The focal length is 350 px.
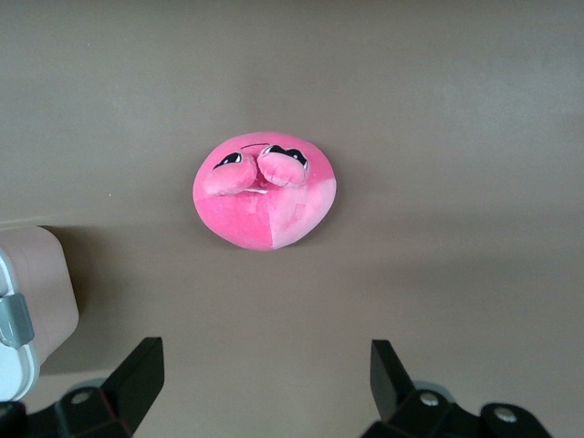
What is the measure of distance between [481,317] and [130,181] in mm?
601

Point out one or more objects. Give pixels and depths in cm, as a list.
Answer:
- toy [265, 195]: 40.3 cm

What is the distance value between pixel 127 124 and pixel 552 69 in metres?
0.623

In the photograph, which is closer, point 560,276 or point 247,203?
point 247,203

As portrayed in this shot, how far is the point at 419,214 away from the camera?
543 mm

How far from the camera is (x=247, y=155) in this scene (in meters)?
0.384

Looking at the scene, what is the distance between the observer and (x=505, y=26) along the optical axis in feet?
1.602

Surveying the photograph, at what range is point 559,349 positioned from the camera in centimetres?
57.9

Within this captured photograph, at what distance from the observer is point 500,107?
0.509 m

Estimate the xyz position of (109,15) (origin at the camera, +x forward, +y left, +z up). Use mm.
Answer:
(500, 263, 294)

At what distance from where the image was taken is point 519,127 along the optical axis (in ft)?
1.685

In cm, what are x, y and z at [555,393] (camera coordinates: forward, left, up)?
(59.5, -44.3, -29.4)

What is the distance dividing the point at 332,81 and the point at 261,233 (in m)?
0.250

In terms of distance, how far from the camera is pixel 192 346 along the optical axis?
1.960 ft

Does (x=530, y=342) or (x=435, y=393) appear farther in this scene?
(x=530, y=342)

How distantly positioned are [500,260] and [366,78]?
35.1 cm

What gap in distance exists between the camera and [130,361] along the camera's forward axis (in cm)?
13.0

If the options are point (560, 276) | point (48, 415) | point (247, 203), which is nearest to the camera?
point (48, 415)
